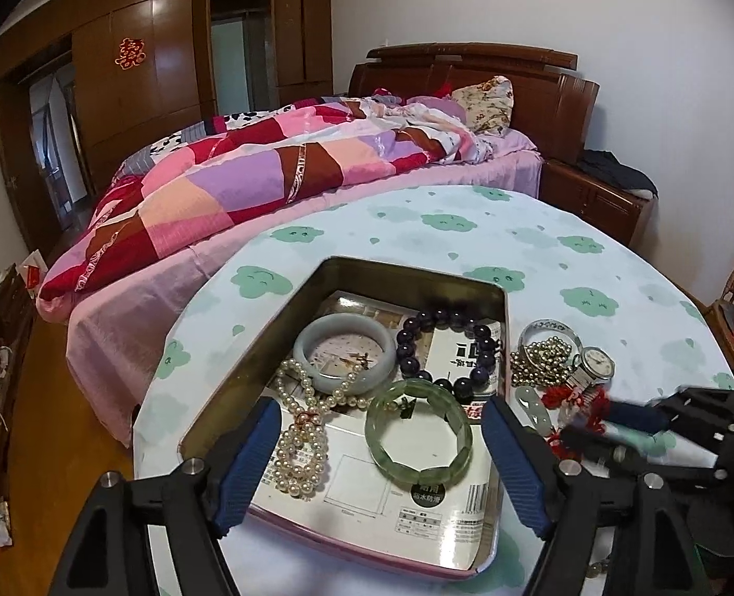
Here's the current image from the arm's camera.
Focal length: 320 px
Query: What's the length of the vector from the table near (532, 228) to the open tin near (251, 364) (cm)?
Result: 37.8 centimetres
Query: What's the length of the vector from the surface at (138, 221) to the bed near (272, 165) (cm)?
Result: 39.2 centimetres
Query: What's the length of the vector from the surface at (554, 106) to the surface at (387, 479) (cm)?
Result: 172.9 centimetres
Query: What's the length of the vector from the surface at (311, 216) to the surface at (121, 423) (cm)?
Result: 81.1 centimetres
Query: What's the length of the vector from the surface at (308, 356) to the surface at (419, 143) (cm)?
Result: 108.9 centimetres
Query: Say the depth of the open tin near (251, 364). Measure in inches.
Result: 7.2 inches
